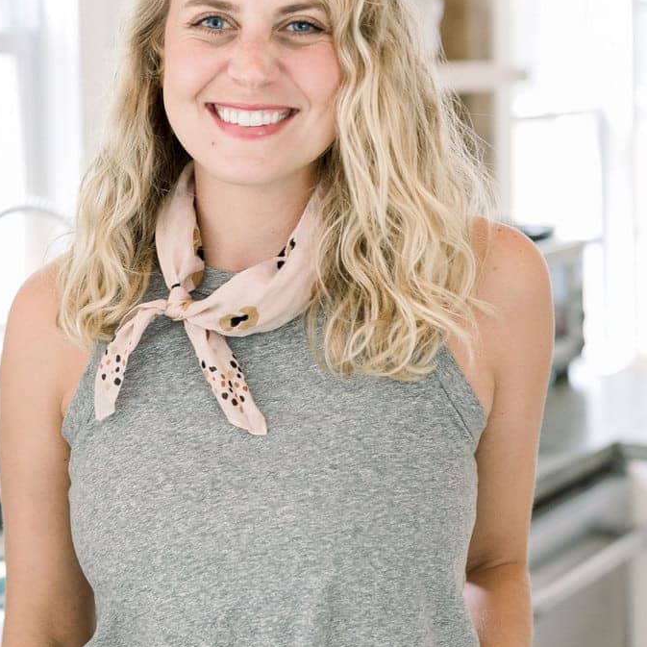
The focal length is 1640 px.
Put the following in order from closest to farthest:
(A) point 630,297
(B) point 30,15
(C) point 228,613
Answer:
(C) point 228,613 → (B) point 30,15 → (A) point 630,297

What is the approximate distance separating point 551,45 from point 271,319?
406 centimetres

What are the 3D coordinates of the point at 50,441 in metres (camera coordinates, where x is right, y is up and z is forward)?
(-0.25, -0.11, 1.51)

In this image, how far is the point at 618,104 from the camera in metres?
5.63

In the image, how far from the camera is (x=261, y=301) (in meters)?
1.45

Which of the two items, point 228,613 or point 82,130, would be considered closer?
point 228,613

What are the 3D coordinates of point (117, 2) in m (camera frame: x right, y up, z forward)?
(-0.39, 0.60, 3.07)

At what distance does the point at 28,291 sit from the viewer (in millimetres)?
1560

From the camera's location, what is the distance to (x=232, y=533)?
4.58 ft

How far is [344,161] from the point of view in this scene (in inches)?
58.1

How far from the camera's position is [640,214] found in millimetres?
5952

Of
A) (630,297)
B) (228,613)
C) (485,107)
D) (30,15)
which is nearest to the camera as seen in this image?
(228,613)

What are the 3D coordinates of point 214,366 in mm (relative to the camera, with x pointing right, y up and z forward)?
(-95, -38, 1424)

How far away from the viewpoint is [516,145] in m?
5.12

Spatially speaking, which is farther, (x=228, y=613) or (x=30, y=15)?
(x=30, y=15)

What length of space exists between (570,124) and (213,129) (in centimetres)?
413

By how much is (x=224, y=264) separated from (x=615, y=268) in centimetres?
424

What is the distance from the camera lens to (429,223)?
1.49 meters

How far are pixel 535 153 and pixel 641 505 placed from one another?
7.80ft

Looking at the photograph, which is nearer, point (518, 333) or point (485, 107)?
point (518, 333)

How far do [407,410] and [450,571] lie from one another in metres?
0.15

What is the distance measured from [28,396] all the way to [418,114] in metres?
0.45

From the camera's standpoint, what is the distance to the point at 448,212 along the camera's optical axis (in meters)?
1.50
